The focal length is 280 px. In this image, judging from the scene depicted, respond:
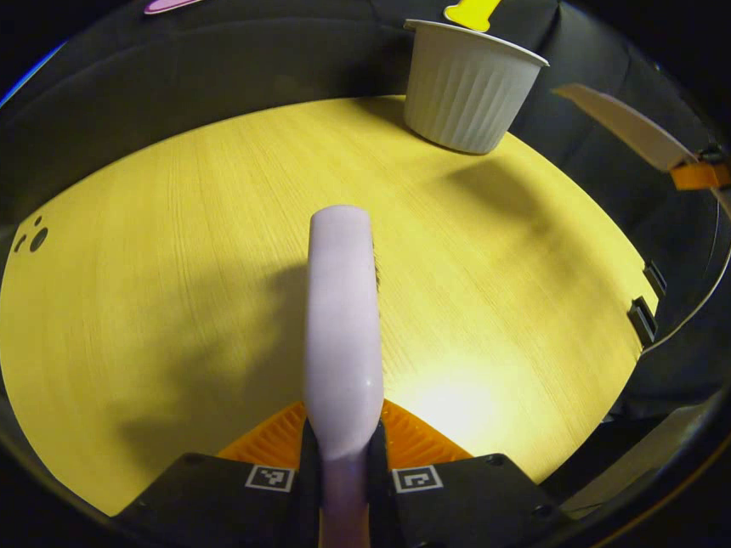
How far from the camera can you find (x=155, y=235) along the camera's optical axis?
194 mm

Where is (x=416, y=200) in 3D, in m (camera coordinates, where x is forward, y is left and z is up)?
(0.263, -0.052, 0.085)

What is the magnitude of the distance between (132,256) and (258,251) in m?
0.13

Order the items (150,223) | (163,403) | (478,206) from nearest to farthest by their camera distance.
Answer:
(163,403) → (150,223) → (478,206)

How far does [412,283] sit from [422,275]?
0.01m

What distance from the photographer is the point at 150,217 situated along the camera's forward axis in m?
0.20

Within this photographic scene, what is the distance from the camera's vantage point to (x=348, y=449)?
74mm

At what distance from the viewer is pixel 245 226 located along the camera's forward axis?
218 mm

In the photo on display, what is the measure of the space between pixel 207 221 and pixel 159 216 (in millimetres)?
57

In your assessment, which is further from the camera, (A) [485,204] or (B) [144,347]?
(A) [485,204]

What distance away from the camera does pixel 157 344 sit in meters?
0.16

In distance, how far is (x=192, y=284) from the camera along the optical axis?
7.27 inches

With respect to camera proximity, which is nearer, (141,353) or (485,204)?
(141,353)

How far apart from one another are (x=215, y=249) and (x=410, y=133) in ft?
0.99

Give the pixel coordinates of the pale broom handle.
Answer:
(343, 323)

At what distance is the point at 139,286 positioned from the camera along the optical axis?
0.567ft

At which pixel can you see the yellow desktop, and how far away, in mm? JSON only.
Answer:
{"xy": [162, 255], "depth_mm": 188}

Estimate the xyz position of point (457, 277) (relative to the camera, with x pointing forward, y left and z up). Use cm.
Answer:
(23.2, -8.2, -0.3)

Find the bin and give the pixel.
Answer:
(468, 85)

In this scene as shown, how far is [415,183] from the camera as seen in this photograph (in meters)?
0.28
